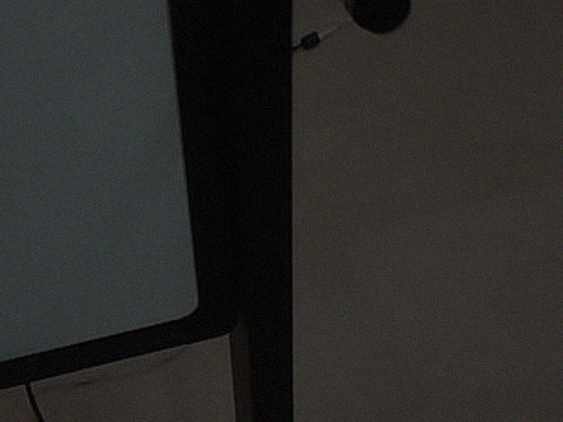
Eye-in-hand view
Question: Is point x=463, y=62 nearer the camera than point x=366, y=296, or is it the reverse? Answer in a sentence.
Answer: Comparing point x=463, y=62 and point x=366, y=296, the smaller distance from the camera belongs to point x=366, y=296.

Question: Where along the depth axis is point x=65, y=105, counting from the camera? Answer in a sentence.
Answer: The photo places point x=65, y=105 at a depth of 27.2 cm.

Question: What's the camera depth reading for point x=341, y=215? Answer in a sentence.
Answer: Looking through the camera, point x=341, y=215 is about 139.4 cm away.

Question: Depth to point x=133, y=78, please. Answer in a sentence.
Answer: Seen from the camera, point x=133, y=78 lies at a depth of 27.5 cm.

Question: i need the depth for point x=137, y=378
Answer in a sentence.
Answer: The estimated depth of point x=137, y=378 from the camera is 116.2 cm.

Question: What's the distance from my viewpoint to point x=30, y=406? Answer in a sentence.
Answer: The scene depth at point x=30, y=406 is 112.7 cm.

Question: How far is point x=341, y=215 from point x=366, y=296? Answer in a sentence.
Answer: The distance from point x=341, y=215 to point x=366, y=296 is 17.5 cm.

